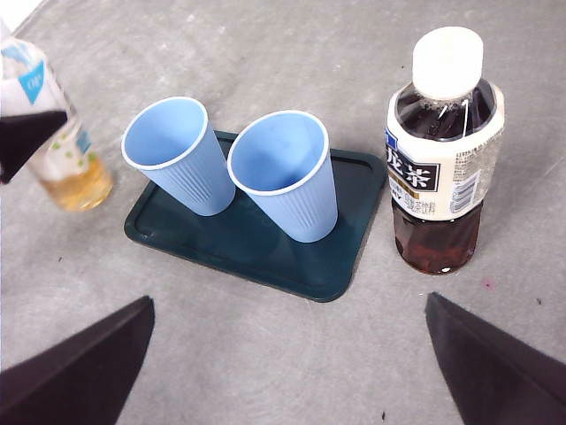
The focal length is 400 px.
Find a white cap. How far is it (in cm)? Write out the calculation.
Location: (448, 53)
Opposite edges: (447, 27), (447, 99)
Apparent size = 99 - 27 = 72 px
Actual size ~ 3.6 cm
Depth = focal length * actual size / apparent size = 400 * 3.6 / 72 = 20.0 cm
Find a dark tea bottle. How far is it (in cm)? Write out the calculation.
Location: (447, 117)
Opposite edges: (385, 139), (495, 159)
Apparent size = sqrt((495 - 385)**2 + (159 - 139)**2) = 112 px
Actual size ~ 6.0 cm
Depth = focal length * actual size / apparent size = 400 * 6.0 / 112 = 21.4 cm
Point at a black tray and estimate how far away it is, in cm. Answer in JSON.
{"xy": [236, 241], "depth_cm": 40.7}
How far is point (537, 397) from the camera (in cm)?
7.5
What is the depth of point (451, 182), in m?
0.222
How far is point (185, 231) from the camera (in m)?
0.431
